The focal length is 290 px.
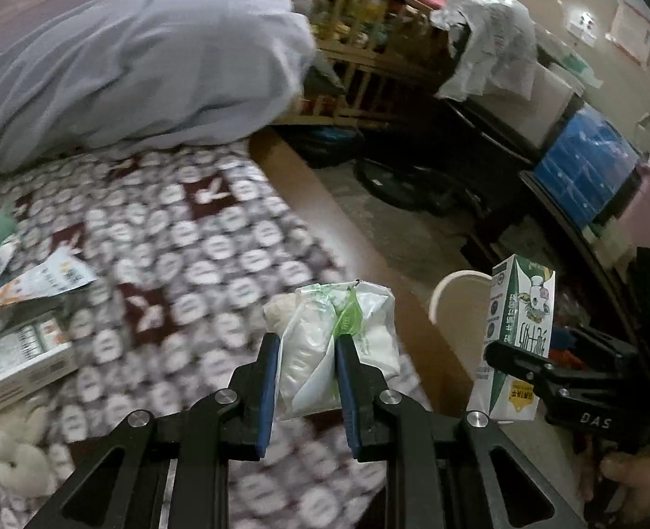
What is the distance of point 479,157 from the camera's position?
1.153m

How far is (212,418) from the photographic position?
2.55 inches

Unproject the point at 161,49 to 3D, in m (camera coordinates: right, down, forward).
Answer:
(-0.162, -0.225, 0.199)

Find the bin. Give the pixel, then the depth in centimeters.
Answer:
(456, 291), 46.8 centimeters

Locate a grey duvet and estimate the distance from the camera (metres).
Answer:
[133, 71], 0.202 metres

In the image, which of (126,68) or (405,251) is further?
(405,251)

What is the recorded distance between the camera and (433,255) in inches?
41.00

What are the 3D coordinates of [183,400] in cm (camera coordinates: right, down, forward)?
(-9.2, 8.9, 15.8)

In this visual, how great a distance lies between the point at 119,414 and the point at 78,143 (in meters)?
0.370

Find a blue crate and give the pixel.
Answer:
[588,165]

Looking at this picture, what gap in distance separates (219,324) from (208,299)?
2.4 cm

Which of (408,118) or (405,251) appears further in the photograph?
(408,118)

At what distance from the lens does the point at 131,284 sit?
19.6 cm

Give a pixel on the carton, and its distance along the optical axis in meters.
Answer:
(517, 334), 0.160 meters

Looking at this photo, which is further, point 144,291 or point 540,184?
point 540,184

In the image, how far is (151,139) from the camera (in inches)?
11.22

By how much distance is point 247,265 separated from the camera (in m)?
0.244

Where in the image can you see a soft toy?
(15, 456)

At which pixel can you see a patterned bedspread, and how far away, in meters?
(198, 259), 0.233 meters

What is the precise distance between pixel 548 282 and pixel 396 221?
0.952 metres

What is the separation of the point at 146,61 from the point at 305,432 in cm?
36.8

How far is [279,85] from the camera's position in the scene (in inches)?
11.92

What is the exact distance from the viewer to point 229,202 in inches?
10.80
